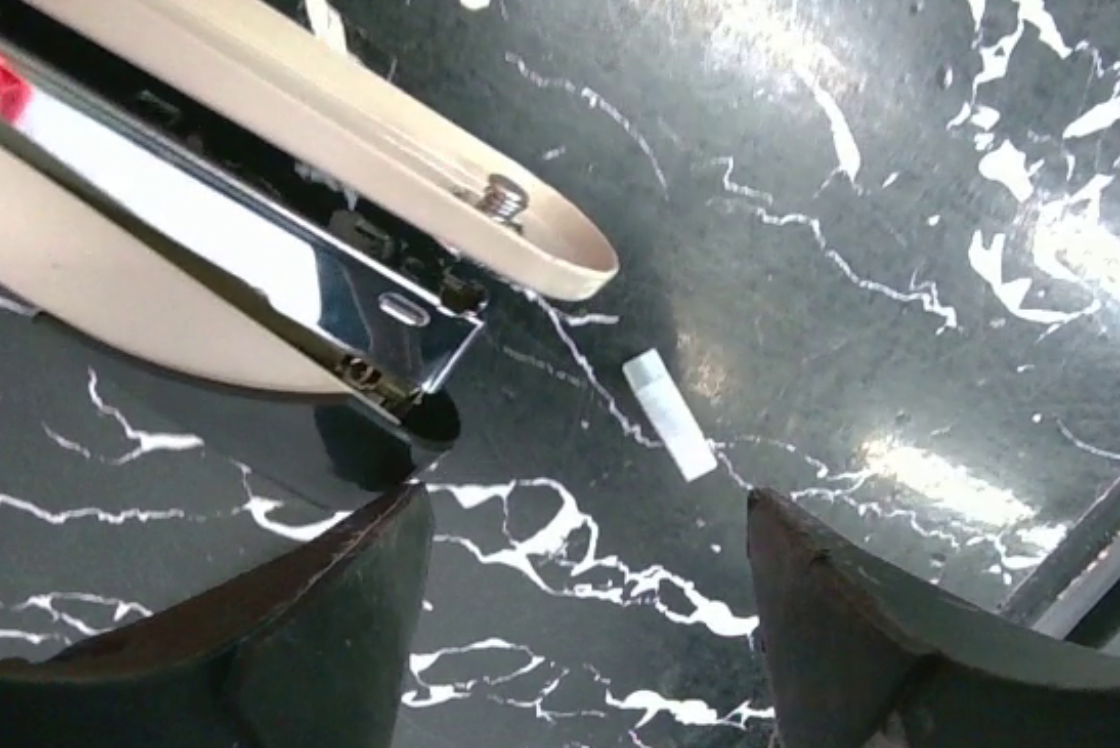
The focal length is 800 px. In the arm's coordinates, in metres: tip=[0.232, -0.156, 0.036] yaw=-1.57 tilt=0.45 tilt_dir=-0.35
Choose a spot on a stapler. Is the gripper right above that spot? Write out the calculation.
Stapler: at (304, 101)
Going straight down, the gripper lands at: (564, 438)
Error right in the picture ≈ -0.041 m
Error up in the picture ≈ 0.072 m
Picture right, in the arm's axes = (cos(yaw), sin(yaw)) = (cos(-1.57), sin(-1.57)) = (0.001, -1.000)
Picture up, in the arm's axes = (-sin(yaw), cos(yaw)) = (1.000, 0.001)
Move = error right × picture right + error up × picture up = -0.041 × (0.001, -1.000) + 0.072 × (1.000, 0.001) = (0.072, 0.041) m
Target = tip + move = (0.232, -0.156) + (0.072, 0.041) = (0.304, -0.115) m
Length of the move = √(0.072² + 0.041²) = 0.083 m
Lined up (within 0.02 m)? 0.083 ≥ 0.02, so no
